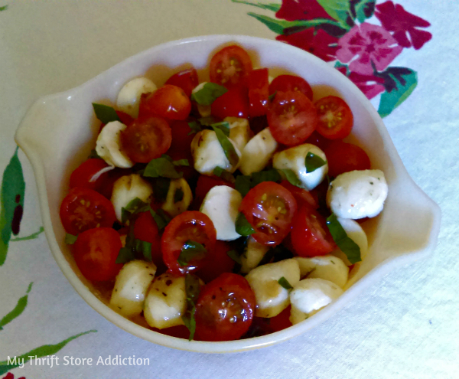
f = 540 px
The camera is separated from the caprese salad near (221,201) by 23.9cm.
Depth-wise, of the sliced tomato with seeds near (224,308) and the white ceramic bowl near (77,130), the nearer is the sliced tomato with seeds.
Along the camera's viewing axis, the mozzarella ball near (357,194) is 24.1cm out.
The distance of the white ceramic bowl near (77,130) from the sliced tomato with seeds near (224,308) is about 11.6cm.
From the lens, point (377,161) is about 26.0cm away.
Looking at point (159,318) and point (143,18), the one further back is point (143,18).
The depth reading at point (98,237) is 23.5cm.
